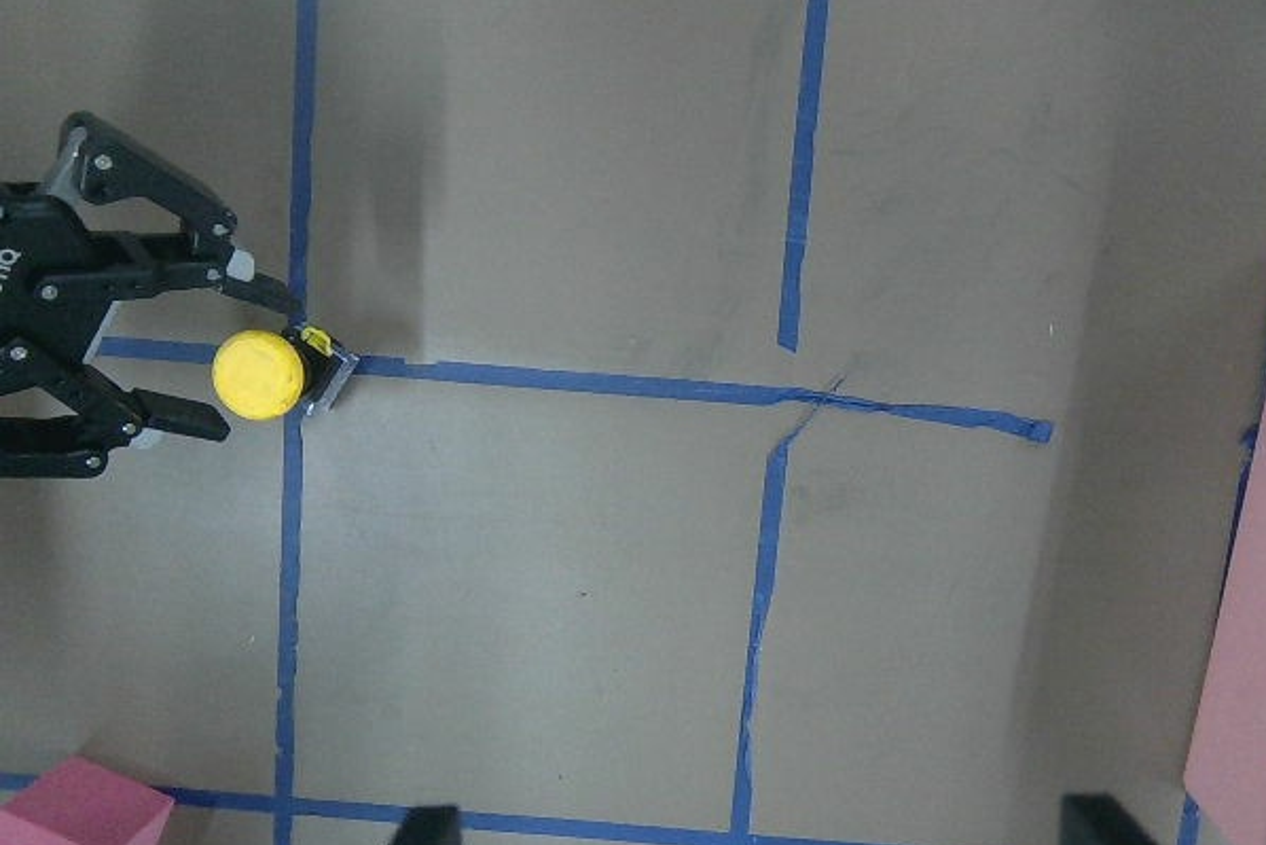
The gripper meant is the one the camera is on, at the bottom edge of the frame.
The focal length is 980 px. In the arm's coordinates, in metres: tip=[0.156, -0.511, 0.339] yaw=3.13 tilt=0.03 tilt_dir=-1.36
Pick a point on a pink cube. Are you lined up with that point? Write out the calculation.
Pink cube: pixel (81, 831)
Spot straight below the gripper: (715, 531)
Error right in the image ≈ -0.308 m
Error up in the image ≈ -0.134 m
Image right, in the arm's axes = (cos(yaw), sin(yaw)) = (cos(3.13), sin(3.13)) = (-1.000, 0.012)
Image up, in the arm's axes = (-sin(yaw), cos(yaw)) = (-0.012, -1.000)
Move = error right × image right + error up × image up = -0.308 × (-1.000, 0.012) + (-0.134) × (-0.012, -1.000) = (0.310, 0.130) m
Goal = tip + move = (0.156, -0.511) + (0.310, 0.130) = (0.466, -0.381) m
Distance to move = √(0.310² + 0.130²) = 0.336 m
Lined up (within 0.02 m)? 0.336 ≥ 0.02, so no
